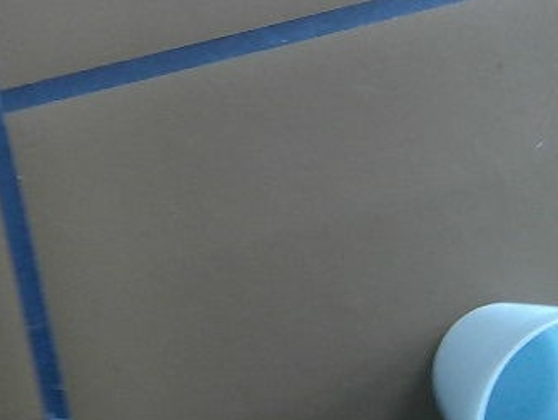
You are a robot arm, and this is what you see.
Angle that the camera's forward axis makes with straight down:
5°
